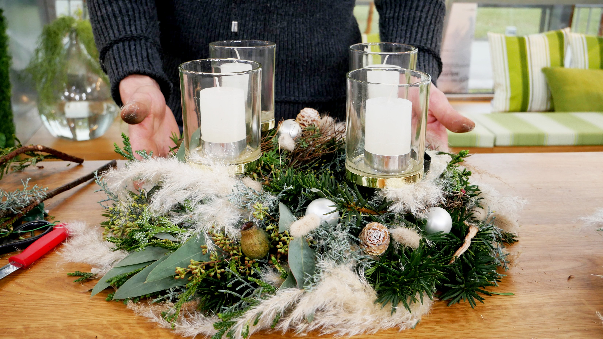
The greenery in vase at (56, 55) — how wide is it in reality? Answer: 0.30 m
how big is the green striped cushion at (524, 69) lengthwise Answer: 0.40 m
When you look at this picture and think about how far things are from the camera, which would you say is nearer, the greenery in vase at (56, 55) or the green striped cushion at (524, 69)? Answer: The greenery in vase
